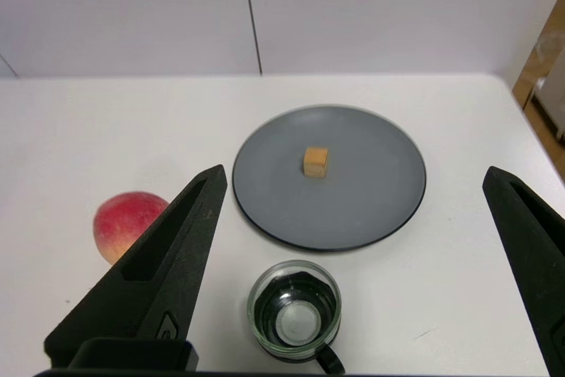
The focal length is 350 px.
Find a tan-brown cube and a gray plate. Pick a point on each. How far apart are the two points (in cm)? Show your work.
Tan-brown cube: at (315, 157), depth: about 40.8 cm
Gray plate: at (332, 213), depth: about 38.9 cm
Difference in the image plane: about 6.7 cm
Depth difference = 40.8 - 38.9 = 1.9 cm
Total distance = sqrt(difference in the image plane^2 + depth difference^2) = sqrt(6.7^2 + 1.9^2) = 7.0 cm
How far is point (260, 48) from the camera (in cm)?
55.5
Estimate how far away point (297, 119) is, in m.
0.48
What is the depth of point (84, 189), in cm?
42.0
